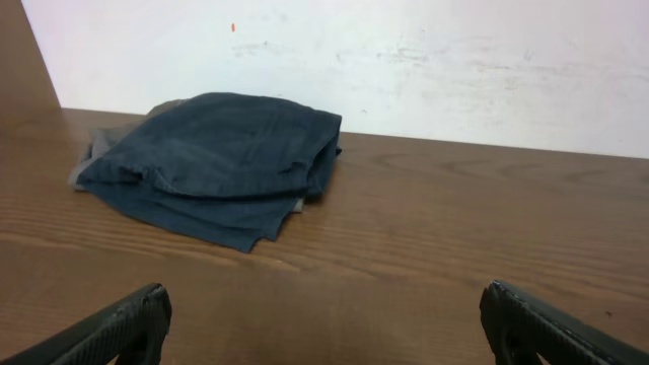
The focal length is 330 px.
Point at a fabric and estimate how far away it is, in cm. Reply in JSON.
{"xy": [208, 173], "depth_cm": 38.1}
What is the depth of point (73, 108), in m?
0.631
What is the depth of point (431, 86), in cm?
56.4
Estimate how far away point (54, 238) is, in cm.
33.5
